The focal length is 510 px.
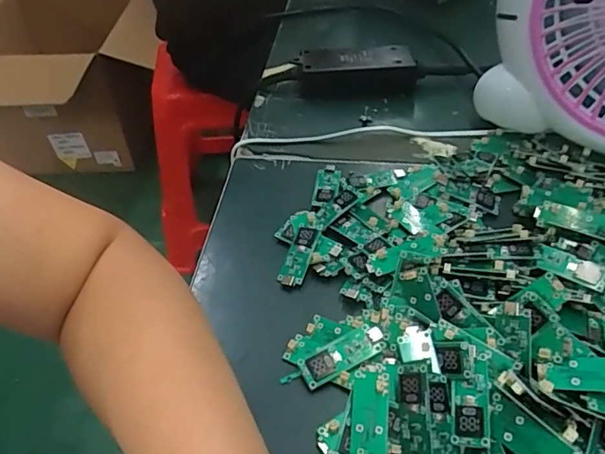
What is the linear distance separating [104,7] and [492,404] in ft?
5.509

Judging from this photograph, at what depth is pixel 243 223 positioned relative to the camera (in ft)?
1.584

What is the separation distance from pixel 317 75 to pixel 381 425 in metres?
0.348

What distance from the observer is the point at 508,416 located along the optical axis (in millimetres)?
259

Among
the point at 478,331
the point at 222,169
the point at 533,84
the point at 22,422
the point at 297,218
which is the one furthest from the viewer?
the point at 222,169

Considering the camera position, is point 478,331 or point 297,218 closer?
point 478,331

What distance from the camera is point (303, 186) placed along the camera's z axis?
445 millimetres

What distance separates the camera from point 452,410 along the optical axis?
0.870 ft

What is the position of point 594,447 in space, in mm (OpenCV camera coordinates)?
(136, 103, 238)

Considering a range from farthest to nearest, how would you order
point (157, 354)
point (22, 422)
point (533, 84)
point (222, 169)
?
1. point (222, 169)
2. point (22, 422)
3. point (533, 84)
4. point (157, 354)

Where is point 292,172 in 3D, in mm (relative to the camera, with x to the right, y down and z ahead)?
(-8, -47, 443)

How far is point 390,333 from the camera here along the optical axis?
0.300 meters

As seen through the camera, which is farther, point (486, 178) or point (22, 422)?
point (22, 422)

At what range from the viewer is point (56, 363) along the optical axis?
104.9 centimetres

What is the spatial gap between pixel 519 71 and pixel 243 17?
0.516 meters

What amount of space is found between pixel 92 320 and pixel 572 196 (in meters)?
0.323

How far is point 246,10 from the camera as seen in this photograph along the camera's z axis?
0.801 meters

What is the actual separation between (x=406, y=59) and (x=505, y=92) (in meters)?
0.103

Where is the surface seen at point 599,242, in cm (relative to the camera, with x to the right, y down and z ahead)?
(18.7, 1.0, 32.1)

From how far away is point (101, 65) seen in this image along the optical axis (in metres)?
1.378

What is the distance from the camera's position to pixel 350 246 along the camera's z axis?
14.37 inches

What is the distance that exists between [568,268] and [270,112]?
30.5cm

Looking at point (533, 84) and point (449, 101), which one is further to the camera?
point (449, 101)
